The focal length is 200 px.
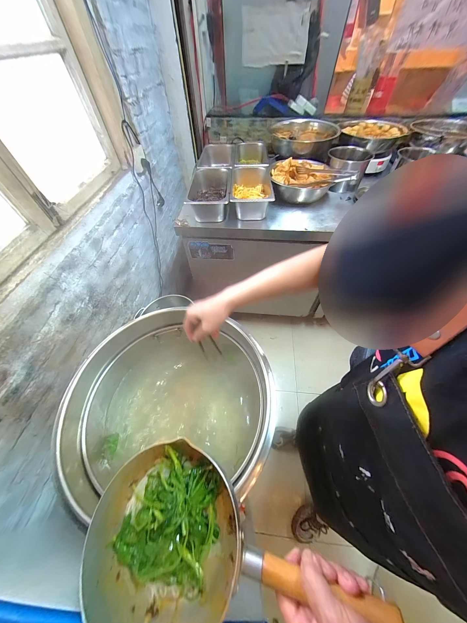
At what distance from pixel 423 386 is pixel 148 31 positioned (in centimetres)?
134.8

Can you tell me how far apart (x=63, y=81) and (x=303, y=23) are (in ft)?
3.041

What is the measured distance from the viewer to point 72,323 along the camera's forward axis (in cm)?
62.0

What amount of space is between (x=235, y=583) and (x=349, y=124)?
163.2 centimetres

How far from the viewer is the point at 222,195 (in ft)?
2.850

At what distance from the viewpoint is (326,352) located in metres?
1.339

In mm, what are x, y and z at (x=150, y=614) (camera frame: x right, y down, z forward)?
(-107, 389, 262)

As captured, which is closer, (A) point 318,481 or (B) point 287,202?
(A) point 318,481

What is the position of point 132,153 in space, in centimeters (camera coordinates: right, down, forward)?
(-42.4, -66.3, 83.7)

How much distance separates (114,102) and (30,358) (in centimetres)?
88.8

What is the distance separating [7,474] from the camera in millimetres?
473

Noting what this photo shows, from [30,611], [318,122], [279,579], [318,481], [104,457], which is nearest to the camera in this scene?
[279,579]

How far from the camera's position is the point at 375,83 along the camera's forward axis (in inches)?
40.86

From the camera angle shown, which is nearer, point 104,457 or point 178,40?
point 104,457

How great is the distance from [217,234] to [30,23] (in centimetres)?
72.7

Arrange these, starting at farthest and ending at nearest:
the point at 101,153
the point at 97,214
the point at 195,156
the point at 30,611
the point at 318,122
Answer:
the point at 195,156 > the point at 318,122 > the point at 101,153 > the point at 97,214 > the point at 30,611

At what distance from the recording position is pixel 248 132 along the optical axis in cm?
111.9

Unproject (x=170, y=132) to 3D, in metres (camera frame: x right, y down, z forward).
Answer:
(-0.341, -0.960, 1.069)

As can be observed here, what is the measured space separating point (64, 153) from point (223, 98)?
960 mm

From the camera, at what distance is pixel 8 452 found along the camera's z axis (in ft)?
1.581

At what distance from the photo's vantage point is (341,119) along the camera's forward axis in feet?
3.429

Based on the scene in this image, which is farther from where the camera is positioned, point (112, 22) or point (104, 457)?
point (112, 22)

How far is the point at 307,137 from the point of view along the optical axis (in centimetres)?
107.8
